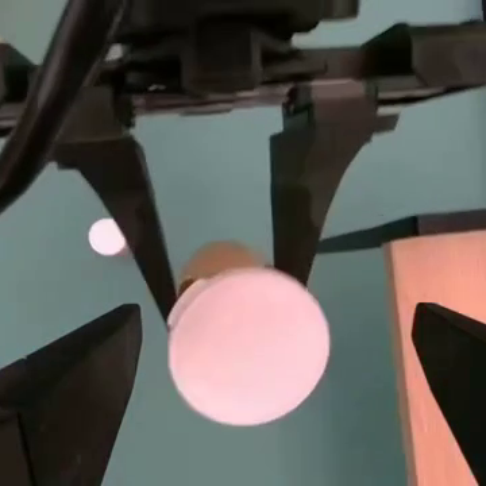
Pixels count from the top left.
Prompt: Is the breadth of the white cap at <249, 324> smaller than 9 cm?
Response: Yes.

